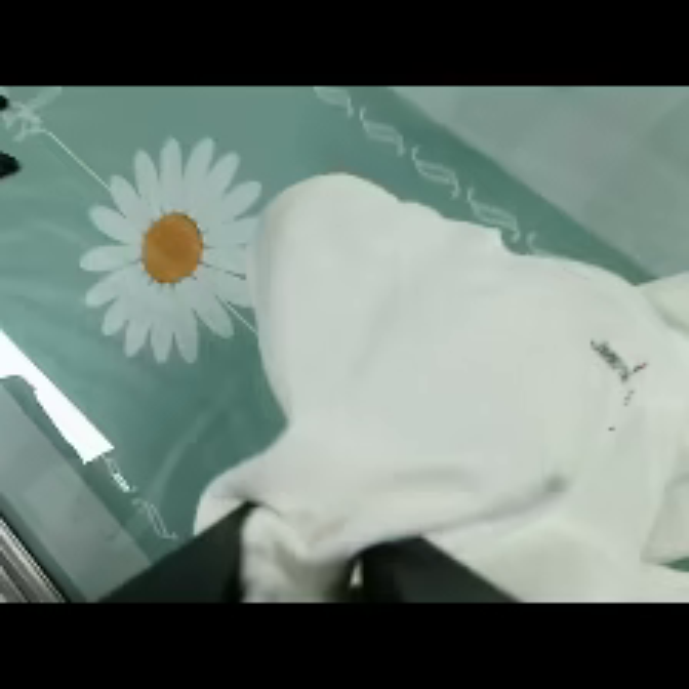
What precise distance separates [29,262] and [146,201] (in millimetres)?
96

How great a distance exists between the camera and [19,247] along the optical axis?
456 millimetres

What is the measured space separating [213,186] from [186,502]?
18.0cm

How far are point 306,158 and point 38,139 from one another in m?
0.189

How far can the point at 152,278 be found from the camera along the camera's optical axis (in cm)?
41.4

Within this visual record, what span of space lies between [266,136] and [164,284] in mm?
101

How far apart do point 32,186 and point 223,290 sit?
0.160 meters

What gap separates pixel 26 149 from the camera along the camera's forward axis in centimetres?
45.6

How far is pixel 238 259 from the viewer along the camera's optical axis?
0.390 metres

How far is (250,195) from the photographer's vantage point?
38.8cm

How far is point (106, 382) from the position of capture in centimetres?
42.6

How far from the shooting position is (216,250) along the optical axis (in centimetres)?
39.6

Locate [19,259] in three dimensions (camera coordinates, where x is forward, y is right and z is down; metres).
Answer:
(0.456, -0.180, -0.079)

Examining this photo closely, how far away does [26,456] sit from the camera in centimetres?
42.9

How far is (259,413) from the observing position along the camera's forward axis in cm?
38.3

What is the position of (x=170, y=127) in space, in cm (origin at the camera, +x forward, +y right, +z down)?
(41.1, -7.5, -14.9)

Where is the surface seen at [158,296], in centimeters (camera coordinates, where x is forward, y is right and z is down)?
(41.2, -8.2, -5.0)

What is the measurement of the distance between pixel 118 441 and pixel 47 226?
0.484 feet
